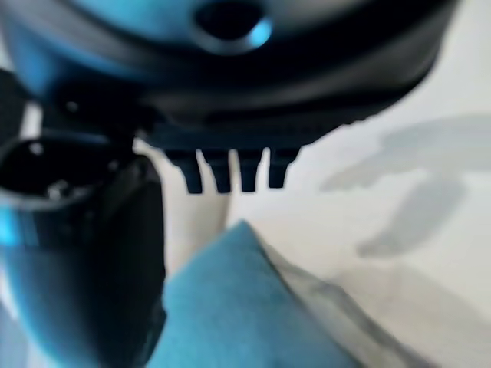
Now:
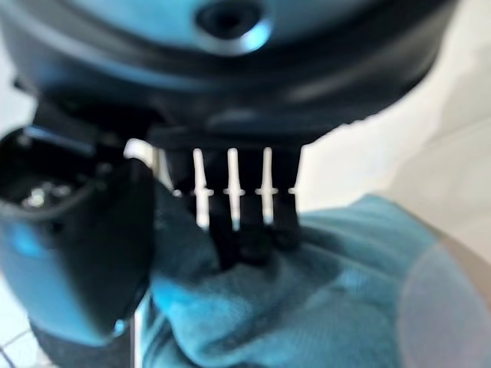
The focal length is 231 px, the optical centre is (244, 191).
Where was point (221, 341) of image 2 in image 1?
out of view
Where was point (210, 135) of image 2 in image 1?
on the gripper
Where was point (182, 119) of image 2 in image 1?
on the gripper
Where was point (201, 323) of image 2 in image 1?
out of view
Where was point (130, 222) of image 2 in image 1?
on the gripper
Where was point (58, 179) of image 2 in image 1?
on the gripper
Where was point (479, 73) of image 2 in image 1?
out of view
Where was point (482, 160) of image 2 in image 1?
out of view
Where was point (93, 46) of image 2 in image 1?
on the gripper
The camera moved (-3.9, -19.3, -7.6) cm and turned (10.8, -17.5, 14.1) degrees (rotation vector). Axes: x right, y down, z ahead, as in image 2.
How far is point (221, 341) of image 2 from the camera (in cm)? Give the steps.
In image 1: out of view, so can't triangulate
Depth by eye ≈ 8.8 cm
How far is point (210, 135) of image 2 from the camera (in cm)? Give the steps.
In image 1: it moves with the camera, so can't triangulate
Depth by eye ≈ 7.4 cm
